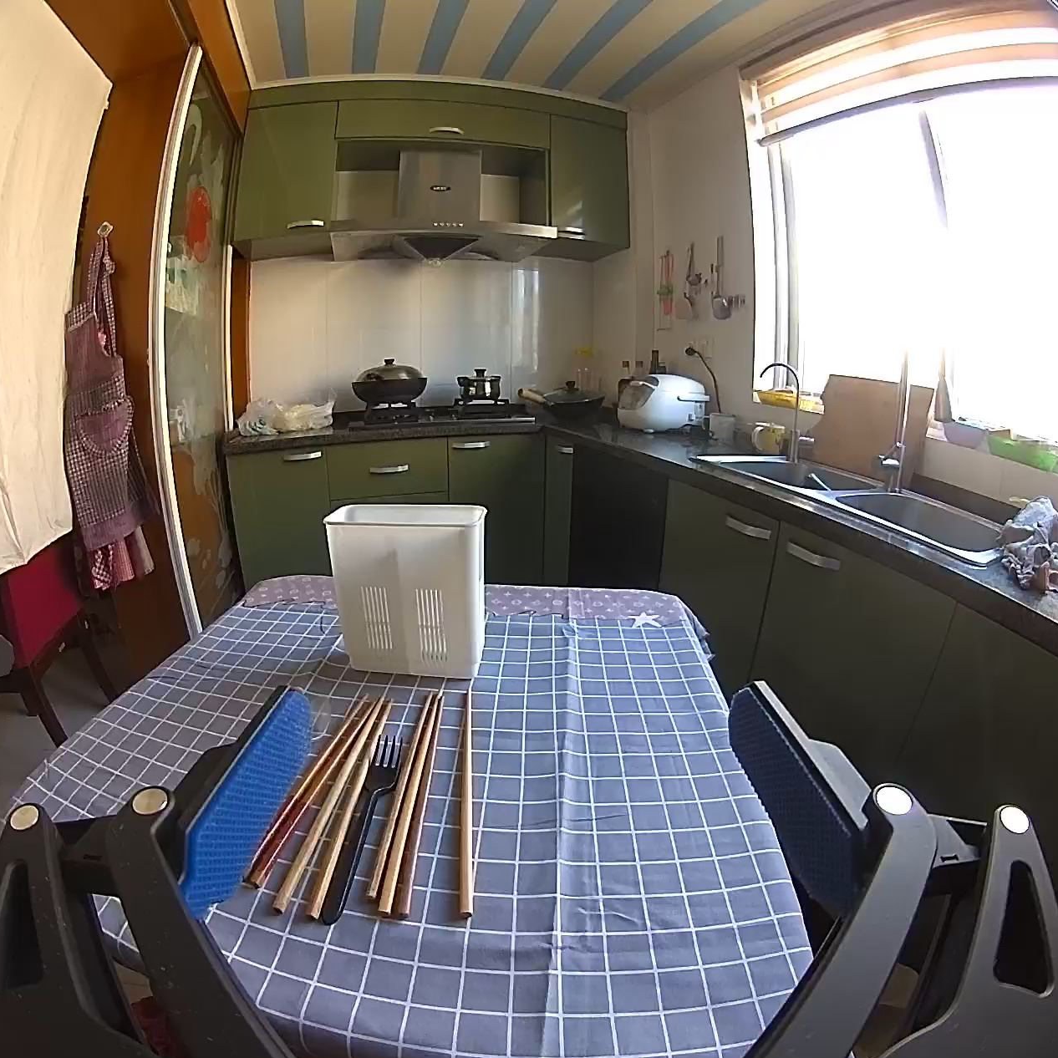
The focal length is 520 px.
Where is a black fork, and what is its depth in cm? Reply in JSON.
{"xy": [368, 816], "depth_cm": 31.5}
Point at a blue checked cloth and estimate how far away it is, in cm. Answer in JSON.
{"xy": [602, 793], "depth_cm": 34.3}
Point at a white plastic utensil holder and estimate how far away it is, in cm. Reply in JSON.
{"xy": [404, 589], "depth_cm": 45.6}
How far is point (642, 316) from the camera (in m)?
2.096
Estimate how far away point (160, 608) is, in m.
1.293
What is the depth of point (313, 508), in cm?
188.2
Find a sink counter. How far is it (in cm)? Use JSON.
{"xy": [893, 510], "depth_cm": 93.4}
